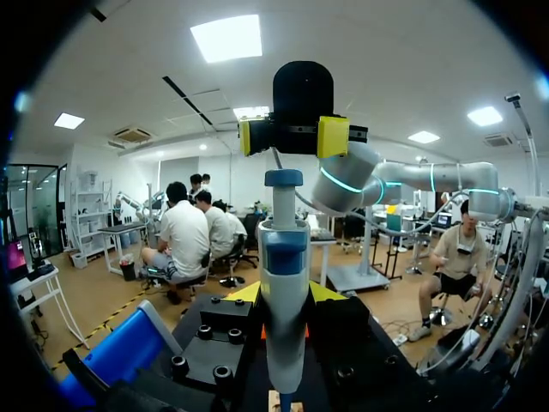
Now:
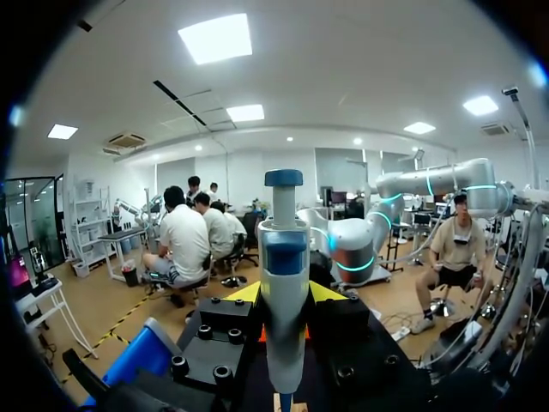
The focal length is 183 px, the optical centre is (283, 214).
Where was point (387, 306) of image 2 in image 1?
[384, 313]
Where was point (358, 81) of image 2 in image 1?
[365, 87]
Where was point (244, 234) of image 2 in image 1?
[244, 235]
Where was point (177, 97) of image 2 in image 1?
[185, 94]
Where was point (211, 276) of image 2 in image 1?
[209, 275]
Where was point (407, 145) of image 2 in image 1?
[411, 154]
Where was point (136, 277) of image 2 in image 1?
[134, 272]
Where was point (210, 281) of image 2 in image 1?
[208, 279]
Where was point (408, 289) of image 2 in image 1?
[407, 297]
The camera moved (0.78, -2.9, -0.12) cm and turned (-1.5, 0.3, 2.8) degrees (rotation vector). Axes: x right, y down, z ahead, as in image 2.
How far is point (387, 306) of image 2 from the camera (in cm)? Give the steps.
Same point in image 1: (384, 313)
Lens distortion: too large to triangulate
Depth by eye ≈ 154.0 cm
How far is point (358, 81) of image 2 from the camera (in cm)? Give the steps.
Same point in image 1: (365, 87)
Lens distortion: too large to triangulate
Depth by eye ≈ 174.1 cm
